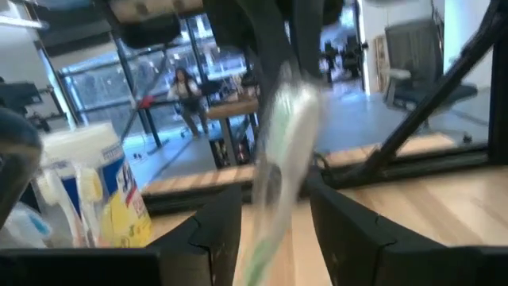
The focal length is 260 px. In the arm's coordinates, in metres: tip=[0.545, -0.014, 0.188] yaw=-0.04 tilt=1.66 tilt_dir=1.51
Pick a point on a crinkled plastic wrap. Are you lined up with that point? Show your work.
Crinkled plastic wrap: pixel (291, 121)
Where the gripper would land if it went straight down: (279, 190)
Error right in the picture ≈ 0.009 m
Error up in the picture ≈ -0.012 m, ignoring height (the point only appears above the landing spot because of the viewpoint)
Picture right, in the arm's axes = (cos(yaw), sin(yaw)) = (cos(-0.04), sin(-0.04)) = (0.999, -0.040)
Picture up, in the arm's axes = (-sin(yaw), cos(yaw)) = (0.040, 0.999)
Move = error right · picture right + error up · picture up = 0.009 · (0.999, -0.040) + (-0.012) · (0.040, 0.999) = (0.009, -0.012) m
Target = tip + move = (0.545, -0.014) + (0.009, -0.012) = (0.554, -0.026) m
Distance to move = √(0.009² + (-0.012)²) = 0.015 m
Lined up (within 0.02 m)? 0.015 < 0.02, so yes
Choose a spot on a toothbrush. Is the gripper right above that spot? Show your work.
Toothbrush: pixel (51, 187)
Where the gripper would land if it went straight down: (279, 190)
Error right in the picture ≈ -0.213 m
Error up in the picture ≈ 0.126 m
Picture right, in the arm's axes = (cos(yaw), sin(yaw)) = (cos(-0.04), sin(-0.04)) = (0.999, -0.040)
Picture up, in the arm's axes = (-sin(yaw), cos(yaw)) = (0.040, 0.999)
Move = error right · picture right + error up · picture up = -0.213 · (0.999, -0.040) + 0.126 · (0.040, 0.999) = (-0.208, 0.134) m
Target = tip + move = (0.545, -0.014) + (-0.208, 0.134) = (0.337, 0.120) m
Distance to move = √((-0.208)² + 0.134²) = 0.247 m
Lined up (within 0.02 m)? 0.247 ≥ 0.02, so no
